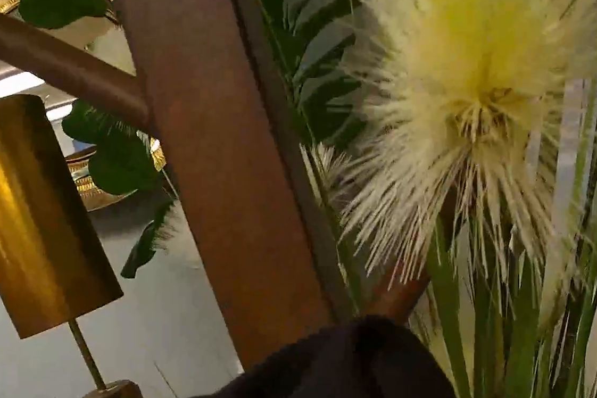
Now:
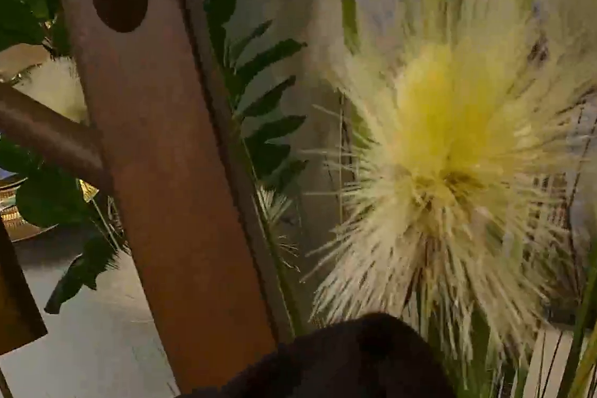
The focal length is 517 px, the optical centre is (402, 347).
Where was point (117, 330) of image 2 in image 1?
[190, 292]
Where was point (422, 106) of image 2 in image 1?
[446, 10]
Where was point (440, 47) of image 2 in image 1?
out of view
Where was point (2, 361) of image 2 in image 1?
[81, 321]
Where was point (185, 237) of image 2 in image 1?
[228, 175]
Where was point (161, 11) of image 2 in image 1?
out of view
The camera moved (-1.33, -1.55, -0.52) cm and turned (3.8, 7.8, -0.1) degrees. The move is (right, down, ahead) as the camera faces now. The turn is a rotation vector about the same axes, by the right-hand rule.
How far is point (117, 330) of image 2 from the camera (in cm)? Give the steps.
In image 1: (190, 292)
Lens distortion: too large to triangulate
Depth by eye: about 148.6 cm
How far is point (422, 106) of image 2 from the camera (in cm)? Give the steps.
In image 1: (446, 10)
Lens distortion: too large to triangulate
Depth by eye: about 15.9 cm
